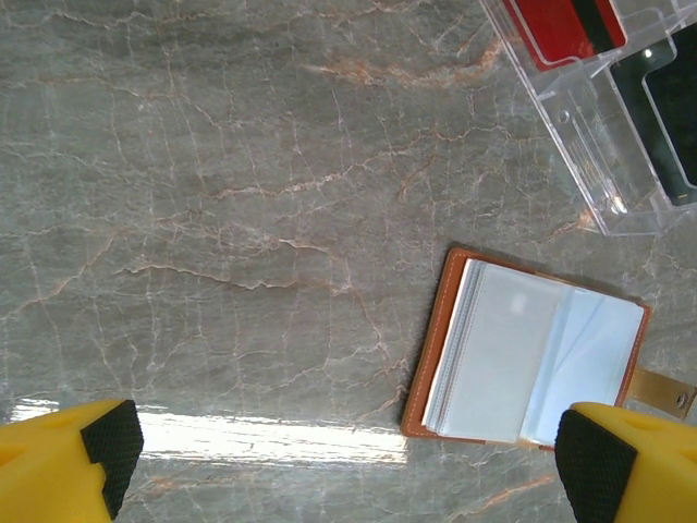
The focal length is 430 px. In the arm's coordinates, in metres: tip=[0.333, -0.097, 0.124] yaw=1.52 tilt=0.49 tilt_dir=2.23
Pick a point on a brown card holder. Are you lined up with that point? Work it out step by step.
Brown card holder: at (655, 389)
Spot straight below the gripper: (260, 306)
Offset right in the picture ≈ 0.247 m
Offset up in the picture ≈ -0.077 m
Picture right, in the arm's axes = (cos(yaw), sin(yaw)) = (cos(1.52), sin(1.52)) = (0.051, 0.999)
Picture up, in the arm's axes = (-sin(yaw), cos(yaw)) = (-0.999, 0.051)
Move = offset right × picture right + offset up × picture up = 0.247 × (0.051, 0.999) + (-0.077) × (-0.999, 0.051) = (0.090, 0.243) m
New position = tip + move = (0.333, -0.097) + (0.090, 0.243) = (0.423, 0.146) m
Length of the move = √(0.090² + 0.243²) = 0.259 m
Lined up (within 0.02 m)? 0.259 ≥ 0.02, so no
